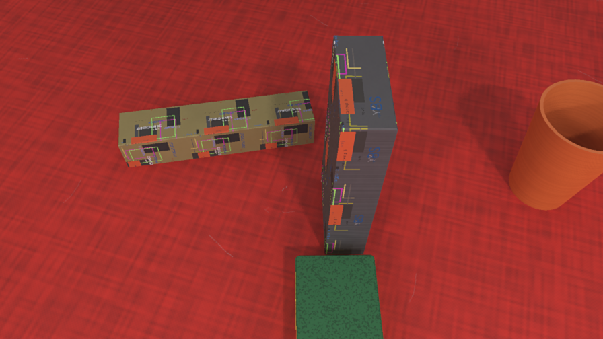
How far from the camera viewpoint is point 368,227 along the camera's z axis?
422 millimetres

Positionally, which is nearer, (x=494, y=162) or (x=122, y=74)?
(x=494, y=162)

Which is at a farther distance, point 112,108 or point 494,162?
point 112,108

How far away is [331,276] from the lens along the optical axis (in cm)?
41.7

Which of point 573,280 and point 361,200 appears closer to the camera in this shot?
point 361,200

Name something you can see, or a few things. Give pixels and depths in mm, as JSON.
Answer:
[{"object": "box", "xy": [355, 141], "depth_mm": 324}, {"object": "cup", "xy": [552, 155], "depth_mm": 428}]

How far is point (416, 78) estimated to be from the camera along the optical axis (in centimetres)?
60.2

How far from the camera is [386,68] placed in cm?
34.5

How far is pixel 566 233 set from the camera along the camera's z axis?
0.483 m

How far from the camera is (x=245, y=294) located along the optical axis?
1.449 feet

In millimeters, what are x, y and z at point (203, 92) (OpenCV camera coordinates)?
(-116, -91, 583)

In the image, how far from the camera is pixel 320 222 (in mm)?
485

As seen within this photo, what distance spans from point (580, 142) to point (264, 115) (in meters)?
0.317

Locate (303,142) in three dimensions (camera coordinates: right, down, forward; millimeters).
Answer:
(2, -29, 538)

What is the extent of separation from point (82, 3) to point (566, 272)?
673 millimetres

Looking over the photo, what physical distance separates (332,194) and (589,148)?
10.93 inches

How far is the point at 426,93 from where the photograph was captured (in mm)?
588

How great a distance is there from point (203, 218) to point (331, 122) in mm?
178
